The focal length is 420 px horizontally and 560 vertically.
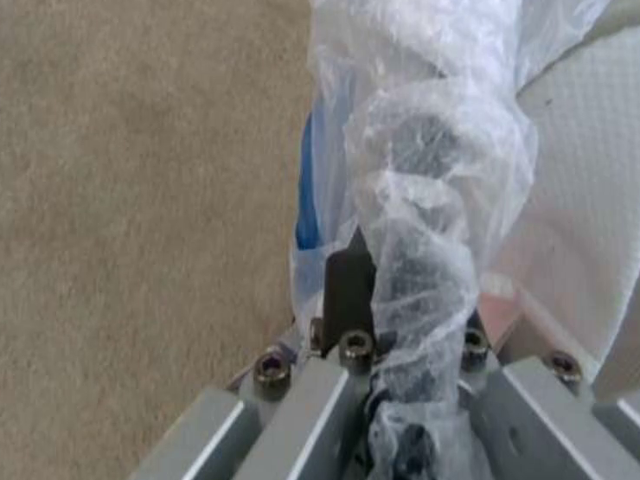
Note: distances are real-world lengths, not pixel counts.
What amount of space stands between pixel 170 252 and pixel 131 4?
0.21 m

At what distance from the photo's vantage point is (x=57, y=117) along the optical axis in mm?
405

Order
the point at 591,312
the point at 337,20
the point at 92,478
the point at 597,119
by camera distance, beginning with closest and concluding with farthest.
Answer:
the point at 337,20 → the point at 597,119 → the point at 591,312 → the point at 92,478

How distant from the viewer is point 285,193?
426 millimetres

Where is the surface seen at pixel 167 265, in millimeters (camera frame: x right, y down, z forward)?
(-138, 18, 390)

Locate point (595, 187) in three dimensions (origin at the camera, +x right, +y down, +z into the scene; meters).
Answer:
(0.116, -0.017, 0.170)

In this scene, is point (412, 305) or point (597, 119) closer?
point (412, 305)

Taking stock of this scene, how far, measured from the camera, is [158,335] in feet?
1.23

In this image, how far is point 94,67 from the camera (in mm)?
422

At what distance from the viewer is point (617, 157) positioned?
0.523 feet

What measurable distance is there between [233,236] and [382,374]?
12.78 inches

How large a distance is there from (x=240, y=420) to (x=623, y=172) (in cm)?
16.4

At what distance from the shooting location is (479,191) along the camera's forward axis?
0.10m

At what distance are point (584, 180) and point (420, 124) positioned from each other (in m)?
0.11

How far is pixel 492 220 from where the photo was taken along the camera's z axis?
0.10m

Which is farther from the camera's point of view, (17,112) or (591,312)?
(17,112)

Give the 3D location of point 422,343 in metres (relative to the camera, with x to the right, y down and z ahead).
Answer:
(0.024, 0.019, 0.099)

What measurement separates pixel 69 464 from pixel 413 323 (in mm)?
348

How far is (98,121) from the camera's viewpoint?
1.346 ft

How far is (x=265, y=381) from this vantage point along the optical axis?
9.6 centimetres

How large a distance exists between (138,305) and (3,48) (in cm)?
22.9

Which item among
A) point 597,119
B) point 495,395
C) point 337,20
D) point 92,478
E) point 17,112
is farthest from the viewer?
point 17,112

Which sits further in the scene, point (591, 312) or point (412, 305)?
point (591, 312)
